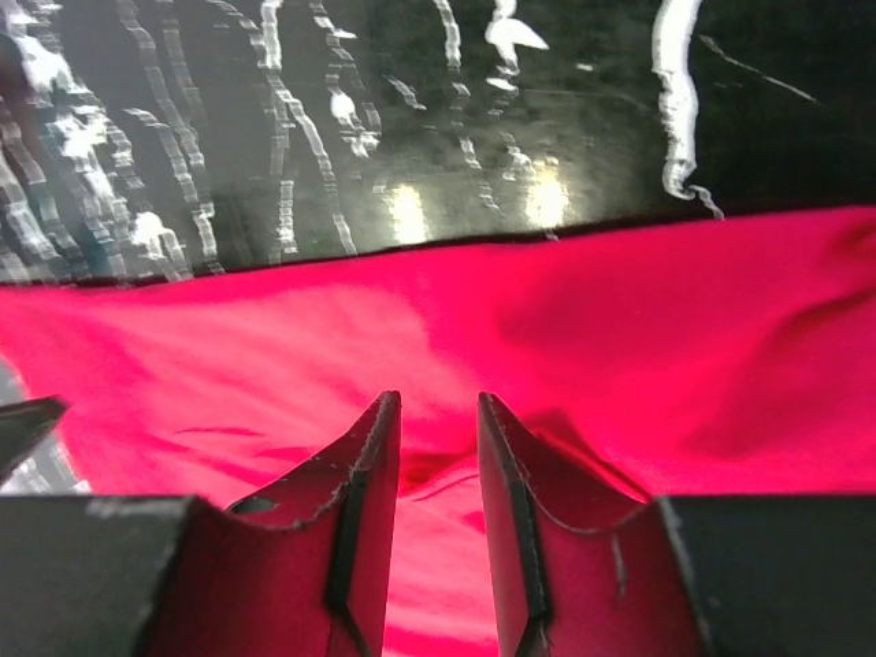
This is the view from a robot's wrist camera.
Query: On which side, left or right, of the fingers is the red cloth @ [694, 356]?
Result: right
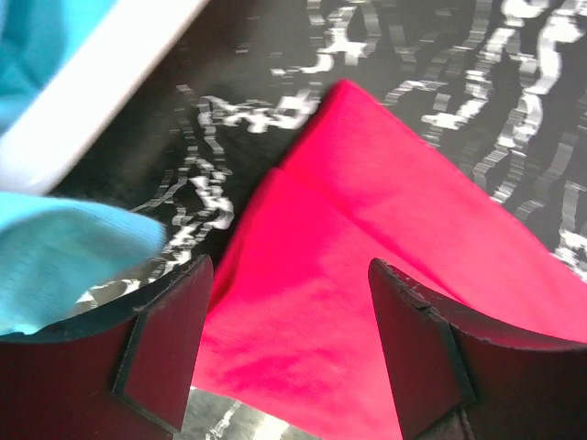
Query: On which side, left or right, of the fingers is the red cloth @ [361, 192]?
Result: right
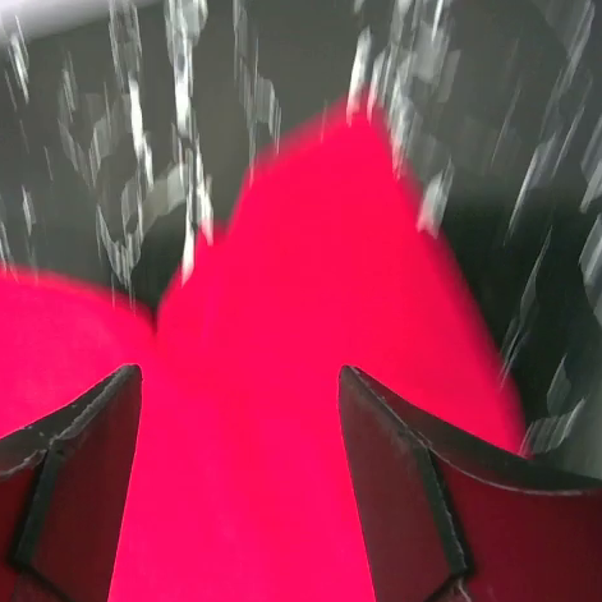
Query: On which side, left or right, of the fingers is the red cloth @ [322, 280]?
Result: right
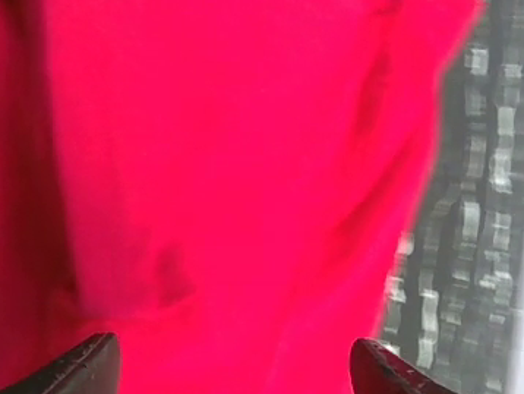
Query: On which side, left or right, of the fingers is the red cloth @ [186, 151]?
Result: left
